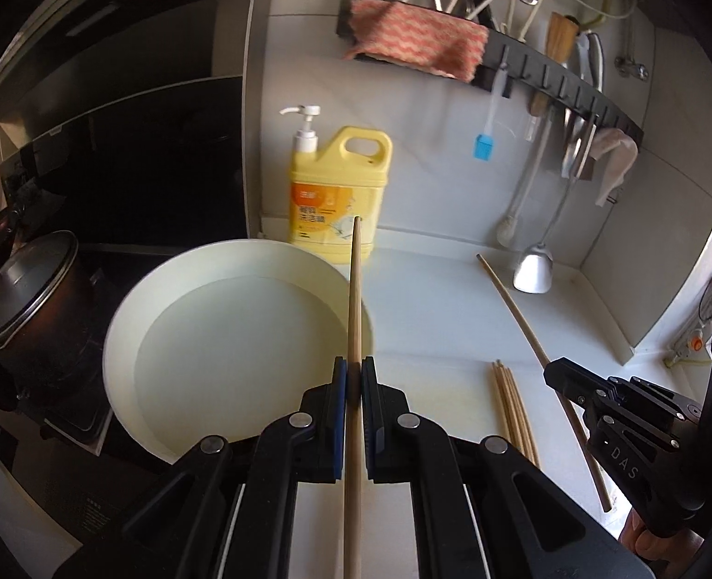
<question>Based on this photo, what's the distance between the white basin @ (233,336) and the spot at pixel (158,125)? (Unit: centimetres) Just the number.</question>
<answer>33.1</answer>
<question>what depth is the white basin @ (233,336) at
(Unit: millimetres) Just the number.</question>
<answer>304</answer>
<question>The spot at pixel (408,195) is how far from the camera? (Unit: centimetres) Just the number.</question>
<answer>46.9</answer>
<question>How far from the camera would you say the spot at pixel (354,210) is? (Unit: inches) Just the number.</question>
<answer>15.6</answer>
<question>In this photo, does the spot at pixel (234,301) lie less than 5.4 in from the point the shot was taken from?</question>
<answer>no</answer>
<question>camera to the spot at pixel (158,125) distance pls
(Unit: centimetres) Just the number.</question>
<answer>28.9</answer>
